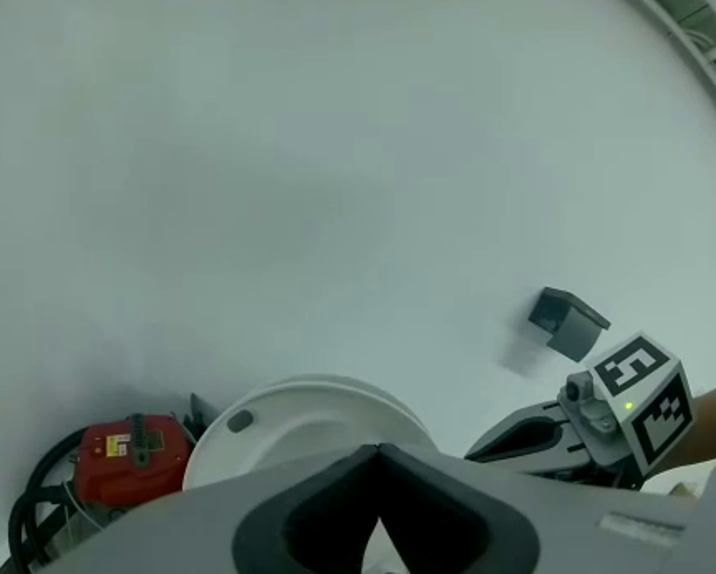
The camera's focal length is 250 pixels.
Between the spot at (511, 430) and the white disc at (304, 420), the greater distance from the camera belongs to the white disc at (304, 420).
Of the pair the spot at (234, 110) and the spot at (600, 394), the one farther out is the spot at (234, 110).
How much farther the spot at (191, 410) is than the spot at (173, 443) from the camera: 20.8 cm.
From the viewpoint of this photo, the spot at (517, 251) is 54.7 cm away.
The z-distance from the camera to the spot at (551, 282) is 54.7 cm.
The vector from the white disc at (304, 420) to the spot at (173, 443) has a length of 42.1 cm.
